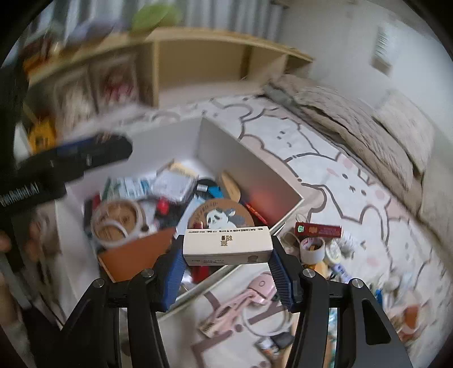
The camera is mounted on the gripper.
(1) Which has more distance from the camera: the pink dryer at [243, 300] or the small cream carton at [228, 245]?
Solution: It's the pink dryer.
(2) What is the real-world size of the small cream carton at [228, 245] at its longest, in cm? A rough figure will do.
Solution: Best guess, 5 centimeters.
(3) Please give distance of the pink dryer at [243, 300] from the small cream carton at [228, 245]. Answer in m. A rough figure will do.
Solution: About 0.17 meters.
